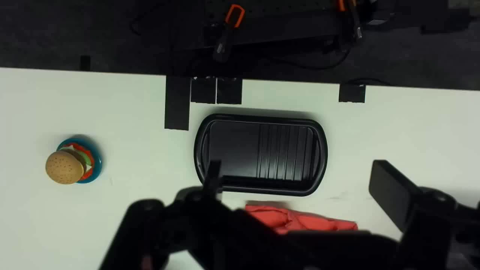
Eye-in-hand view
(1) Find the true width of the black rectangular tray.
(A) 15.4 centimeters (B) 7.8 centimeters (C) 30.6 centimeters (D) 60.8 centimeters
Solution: (A)
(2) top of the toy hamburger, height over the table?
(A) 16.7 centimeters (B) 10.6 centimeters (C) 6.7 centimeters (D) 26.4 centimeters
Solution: (C)
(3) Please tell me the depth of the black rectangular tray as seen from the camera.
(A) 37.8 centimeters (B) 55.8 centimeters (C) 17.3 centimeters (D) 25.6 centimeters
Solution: (B)
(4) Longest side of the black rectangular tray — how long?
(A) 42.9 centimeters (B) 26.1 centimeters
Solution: (B)
